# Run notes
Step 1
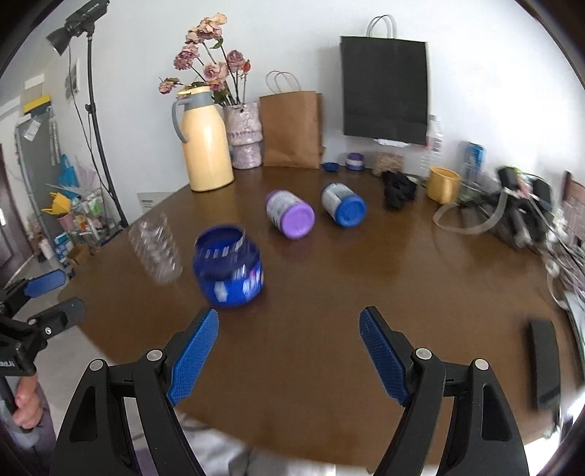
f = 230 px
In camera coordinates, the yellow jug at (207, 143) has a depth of 54 cm.
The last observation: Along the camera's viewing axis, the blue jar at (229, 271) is 24 cm out.
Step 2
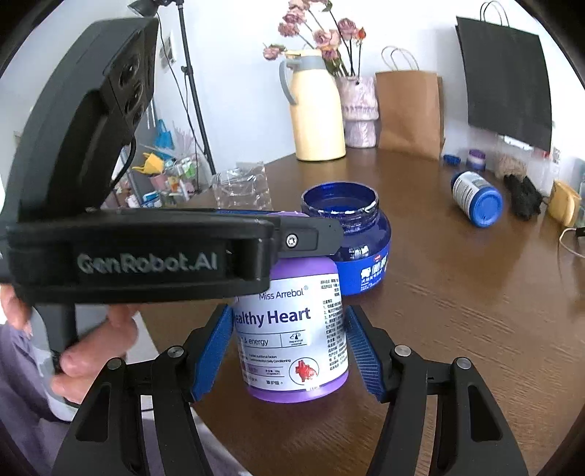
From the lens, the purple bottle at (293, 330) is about 9 cm away.
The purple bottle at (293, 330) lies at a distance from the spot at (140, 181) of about 268 cm.
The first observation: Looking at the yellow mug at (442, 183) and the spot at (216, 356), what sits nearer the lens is the spot at (216, 356).
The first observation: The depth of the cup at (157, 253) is 28 cm.
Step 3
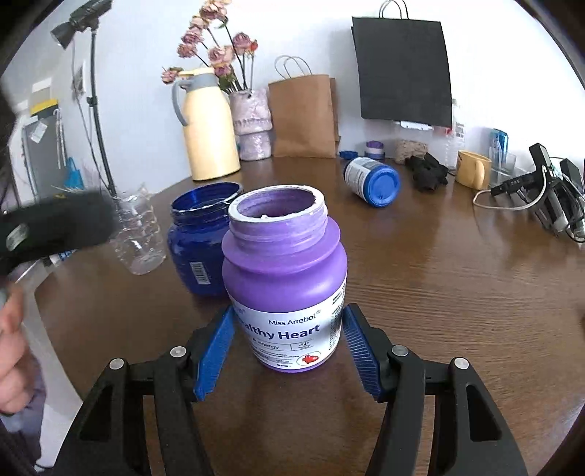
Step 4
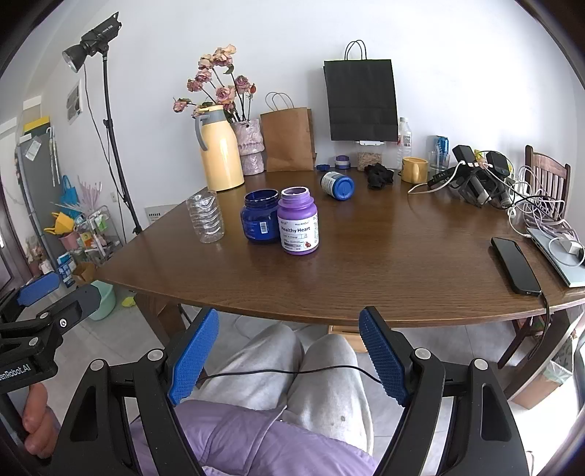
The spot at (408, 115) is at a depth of 69 cm.
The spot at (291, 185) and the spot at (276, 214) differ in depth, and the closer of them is the spot at (276, 214).
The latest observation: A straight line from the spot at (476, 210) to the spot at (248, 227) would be 58 cm long.
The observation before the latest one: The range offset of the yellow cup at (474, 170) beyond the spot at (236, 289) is 25 cm.
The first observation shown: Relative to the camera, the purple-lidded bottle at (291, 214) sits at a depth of 36 cm.
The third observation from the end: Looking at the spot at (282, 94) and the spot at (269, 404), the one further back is the spot at (282, 94).
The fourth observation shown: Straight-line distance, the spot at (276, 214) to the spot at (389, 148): 64 cm.
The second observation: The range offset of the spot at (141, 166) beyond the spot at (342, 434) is 182 cm.
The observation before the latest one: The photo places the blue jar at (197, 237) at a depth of 15 cm.
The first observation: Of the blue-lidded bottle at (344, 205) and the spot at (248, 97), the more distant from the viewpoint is the spot at (248, 97).
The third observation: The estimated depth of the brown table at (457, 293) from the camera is 16 cm.
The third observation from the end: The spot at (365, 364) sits 8 cm from the camera.
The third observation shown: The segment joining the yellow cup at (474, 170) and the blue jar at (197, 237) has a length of 53 cm.
